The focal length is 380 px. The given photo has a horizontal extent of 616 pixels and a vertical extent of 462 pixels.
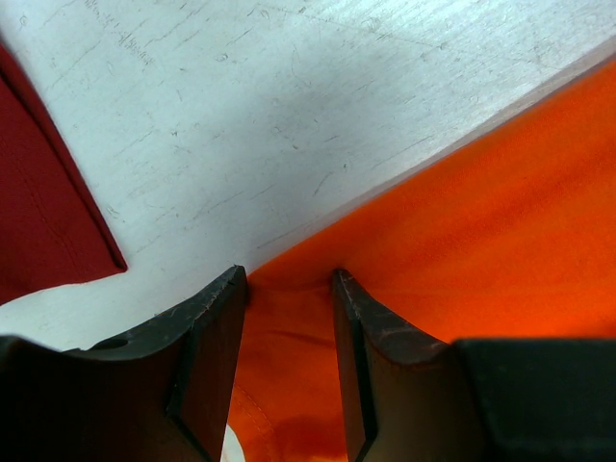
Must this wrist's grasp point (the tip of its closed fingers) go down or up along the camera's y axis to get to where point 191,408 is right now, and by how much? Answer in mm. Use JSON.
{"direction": "down", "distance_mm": 21}

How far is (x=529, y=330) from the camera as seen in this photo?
0.474 feet

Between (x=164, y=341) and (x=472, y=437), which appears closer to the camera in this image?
(x=472, y=437)

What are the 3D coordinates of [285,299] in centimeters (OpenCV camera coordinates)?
(-0.6, 2.7, 15.6)

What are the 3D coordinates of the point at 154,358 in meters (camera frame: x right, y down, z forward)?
(-0.024, 0.021, 0.063)

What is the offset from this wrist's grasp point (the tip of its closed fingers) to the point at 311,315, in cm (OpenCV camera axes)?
(1.0, 1.7, 0.8)

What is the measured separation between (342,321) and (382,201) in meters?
0.049

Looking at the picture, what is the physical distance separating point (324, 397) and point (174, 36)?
0.523 ft

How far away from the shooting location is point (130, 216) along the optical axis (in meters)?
0.156

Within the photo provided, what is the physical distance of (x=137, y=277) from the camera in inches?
6.62

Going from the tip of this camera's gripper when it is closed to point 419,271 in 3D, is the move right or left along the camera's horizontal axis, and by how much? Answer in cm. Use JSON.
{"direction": "right", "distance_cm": 4.9}

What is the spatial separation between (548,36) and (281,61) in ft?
0.257

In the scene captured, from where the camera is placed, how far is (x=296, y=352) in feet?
0.547

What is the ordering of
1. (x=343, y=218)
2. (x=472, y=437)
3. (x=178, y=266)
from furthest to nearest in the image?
(x=178, y=266) → (x=343, y=218) → (x=472, y=437)

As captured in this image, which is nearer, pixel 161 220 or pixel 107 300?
pixel 161 220

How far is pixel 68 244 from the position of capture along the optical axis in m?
0.163

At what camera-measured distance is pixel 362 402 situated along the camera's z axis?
69mm

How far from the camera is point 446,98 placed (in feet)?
0.387

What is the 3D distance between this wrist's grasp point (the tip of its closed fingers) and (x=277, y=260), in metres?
0.008

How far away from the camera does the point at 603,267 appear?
0.129 meters

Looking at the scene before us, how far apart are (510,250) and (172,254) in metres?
0.131

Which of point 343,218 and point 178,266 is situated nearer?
point 343,218

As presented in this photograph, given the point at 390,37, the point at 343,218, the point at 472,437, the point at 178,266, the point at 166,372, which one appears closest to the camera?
the point at 472,437

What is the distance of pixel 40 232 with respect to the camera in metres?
0.163

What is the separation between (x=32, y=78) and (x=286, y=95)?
9.6cm

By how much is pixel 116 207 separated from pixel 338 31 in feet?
0.357

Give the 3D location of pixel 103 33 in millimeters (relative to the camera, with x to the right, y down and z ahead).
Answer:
(-67, -69, 127)
